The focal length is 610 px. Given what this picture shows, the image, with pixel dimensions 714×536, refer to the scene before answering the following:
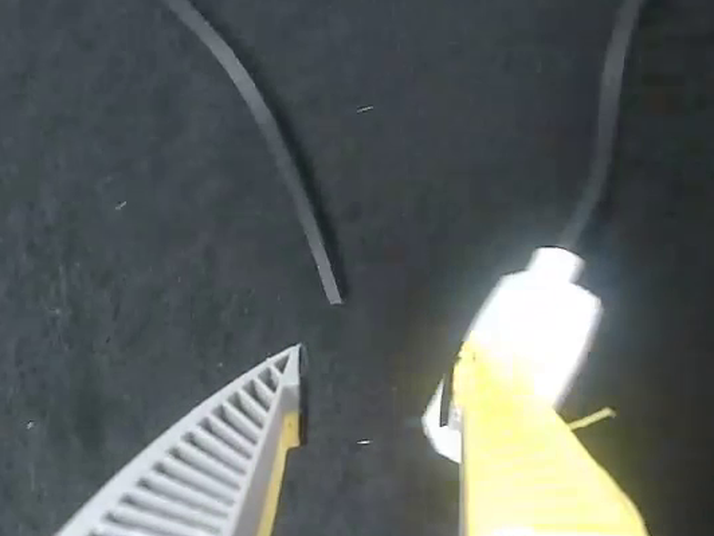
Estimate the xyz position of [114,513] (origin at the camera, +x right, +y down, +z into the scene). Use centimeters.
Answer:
(-3.2, 3.3, 8.1)

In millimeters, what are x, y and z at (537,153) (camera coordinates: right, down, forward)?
(50, -31, 168)

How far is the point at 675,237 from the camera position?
0.541ft

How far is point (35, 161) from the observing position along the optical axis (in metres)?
0.176

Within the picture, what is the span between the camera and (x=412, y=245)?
6.65 inches

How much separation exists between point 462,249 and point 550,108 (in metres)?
0.046

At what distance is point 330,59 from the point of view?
0.172 metres

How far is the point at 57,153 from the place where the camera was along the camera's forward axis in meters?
0.176

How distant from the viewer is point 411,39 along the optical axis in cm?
17.1

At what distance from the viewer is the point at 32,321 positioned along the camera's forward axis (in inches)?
6.86

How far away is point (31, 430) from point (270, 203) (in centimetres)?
9.3

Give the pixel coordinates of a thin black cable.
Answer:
(605, 114)

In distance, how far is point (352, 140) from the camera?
171 mm

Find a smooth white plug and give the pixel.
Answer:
(538, 320)

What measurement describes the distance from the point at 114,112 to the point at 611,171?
0.139 m

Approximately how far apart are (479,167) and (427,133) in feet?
0.057
